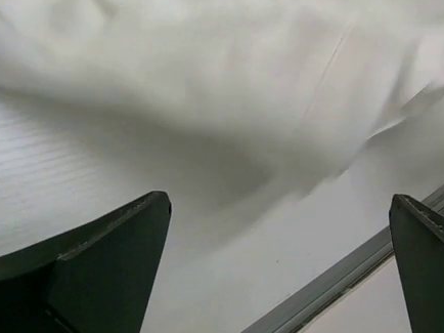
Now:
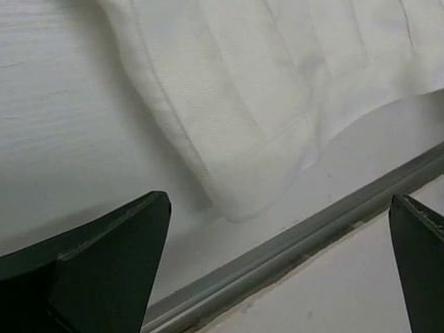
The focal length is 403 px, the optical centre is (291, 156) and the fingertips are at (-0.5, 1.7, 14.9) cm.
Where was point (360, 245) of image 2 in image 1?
[352, 307]
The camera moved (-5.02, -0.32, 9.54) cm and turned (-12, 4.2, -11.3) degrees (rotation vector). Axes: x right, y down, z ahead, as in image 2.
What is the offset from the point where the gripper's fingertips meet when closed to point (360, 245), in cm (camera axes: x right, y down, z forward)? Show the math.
Same point in image 1: (352, 307)
Lens distortion: small
Corrected for the turn = (352, 307) rotated by (12, -4.2, 11.3) degrees = (299, 222)
Parallax in x = 299 - 360 = -61 px
Pixels from centre = 299 - 291 = 8 px
Depth = (focal length * move right - pixels from centre * move ahead) / parallax = (403 * (-5.02) - 8 * 9.54) / (-61) = (-2023.06 - 76.32) / (-61) = -2099.38 / (-61) = 34.4 cm
Right of the camera = (x - centre x) * depth / focal length = (360 - 291) * 34.4 / 403 = 5.9 cm
Down from the camera = (y - centre y) * depth / focal length = (245 - 156) * 34.4 / 403 = 7.6 cm
Offset = (right, down, depth) - fingertips = (5.9, 7.6, 34.4) - (-0.5, 1.7, 14.9) = (6.4, 5.9, 19.5) cm
Is that point where the fingertips would close? no
